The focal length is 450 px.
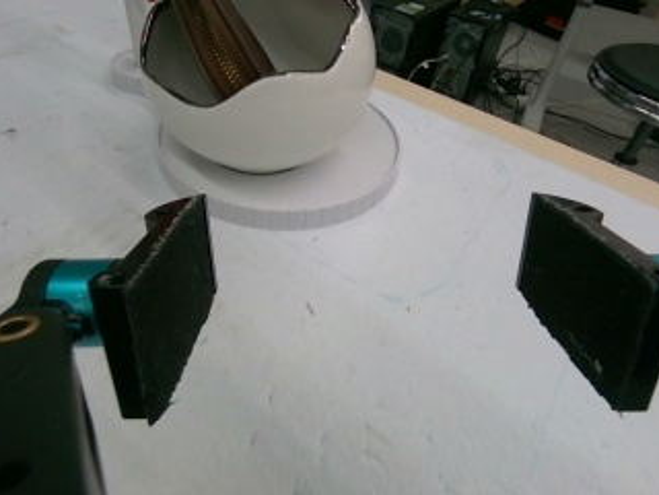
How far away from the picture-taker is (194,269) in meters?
0.102

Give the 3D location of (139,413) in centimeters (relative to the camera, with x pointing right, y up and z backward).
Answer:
(-3.3, -2.9, -7.8)

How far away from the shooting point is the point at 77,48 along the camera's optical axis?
1.311ft

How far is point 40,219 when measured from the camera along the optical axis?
0.827 ft

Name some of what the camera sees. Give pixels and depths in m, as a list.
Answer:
- brown zipped pouch (225, 48): 0.272 m

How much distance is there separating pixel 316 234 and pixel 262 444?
0.124 metres

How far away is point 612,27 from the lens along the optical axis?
144.8 centimetres

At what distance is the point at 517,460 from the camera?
0.186m

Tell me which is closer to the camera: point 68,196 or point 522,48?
point 68,196

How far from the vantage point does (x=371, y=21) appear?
1463mm

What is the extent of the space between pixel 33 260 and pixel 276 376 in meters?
0.143

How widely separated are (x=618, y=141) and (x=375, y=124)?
1.715 meters

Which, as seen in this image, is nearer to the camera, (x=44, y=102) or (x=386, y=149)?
(x=386, y=149)

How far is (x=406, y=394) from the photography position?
20.1 cm

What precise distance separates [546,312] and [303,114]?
16.2 centimetres

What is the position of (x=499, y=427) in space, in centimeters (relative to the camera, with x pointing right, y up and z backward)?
(7.4, -7.9, -19.5)

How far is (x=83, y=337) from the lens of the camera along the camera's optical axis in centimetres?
8.0

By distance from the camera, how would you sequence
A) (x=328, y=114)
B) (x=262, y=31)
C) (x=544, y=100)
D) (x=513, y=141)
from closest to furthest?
(x=328, y=114), (x=262, y=31), (x=513, y=141), (x=544, y=100)
